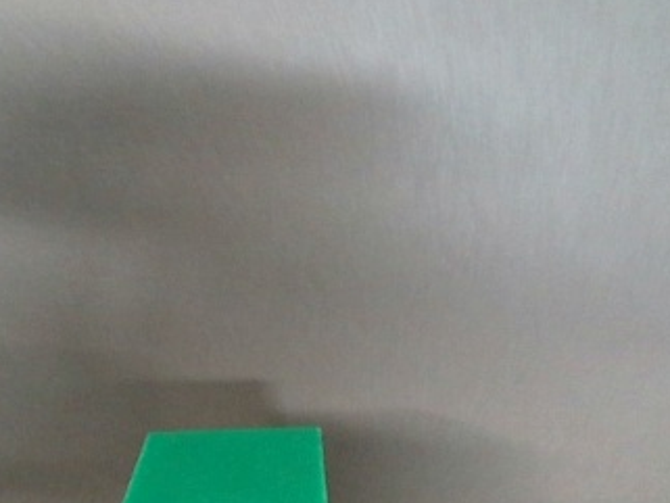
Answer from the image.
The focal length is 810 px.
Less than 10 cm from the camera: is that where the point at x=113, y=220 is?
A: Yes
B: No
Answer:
B
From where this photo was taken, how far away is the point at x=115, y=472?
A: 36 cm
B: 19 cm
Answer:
B
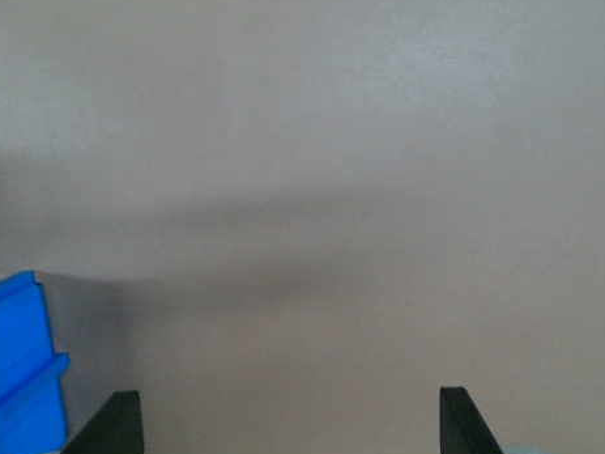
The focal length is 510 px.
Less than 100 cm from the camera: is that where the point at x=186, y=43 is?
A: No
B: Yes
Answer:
B
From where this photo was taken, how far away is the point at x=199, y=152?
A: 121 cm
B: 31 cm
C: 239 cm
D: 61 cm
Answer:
D
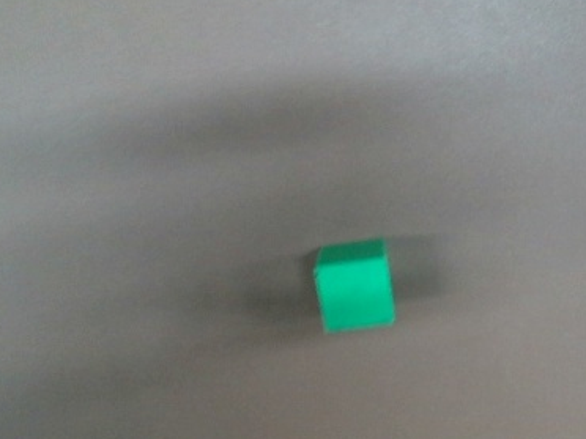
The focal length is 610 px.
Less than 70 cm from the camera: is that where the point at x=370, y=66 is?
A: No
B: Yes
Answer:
B
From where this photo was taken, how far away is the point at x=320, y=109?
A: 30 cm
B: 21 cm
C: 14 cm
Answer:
A
